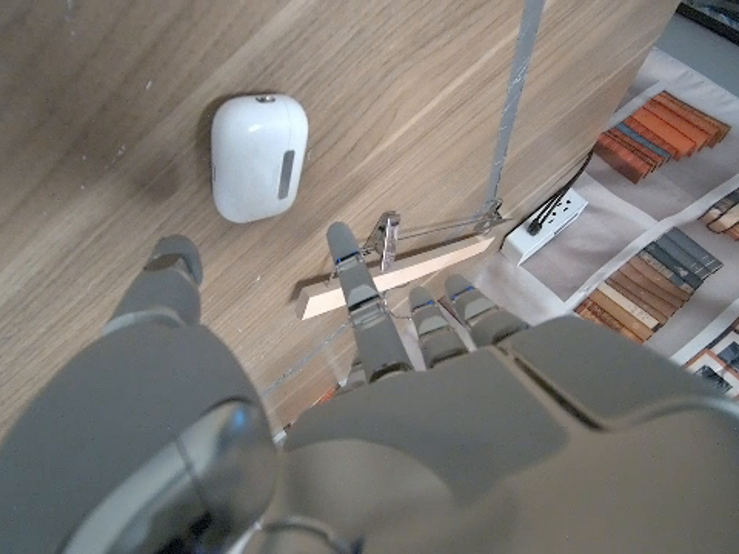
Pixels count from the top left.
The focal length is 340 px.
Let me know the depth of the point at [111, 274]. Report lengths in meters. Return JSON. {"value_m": 0.164}
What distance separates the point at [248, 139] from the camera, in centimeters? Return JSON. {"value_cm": 13.9}
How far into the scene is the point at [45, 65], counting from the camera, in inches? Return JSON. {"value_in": 3.8}
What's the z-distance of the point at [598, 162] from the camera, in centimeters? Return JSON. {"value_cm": 66.1}
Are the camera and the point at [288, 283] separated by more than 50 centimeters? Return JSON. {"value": false}
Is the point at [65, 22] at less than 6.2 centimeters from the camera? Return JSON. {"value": false}
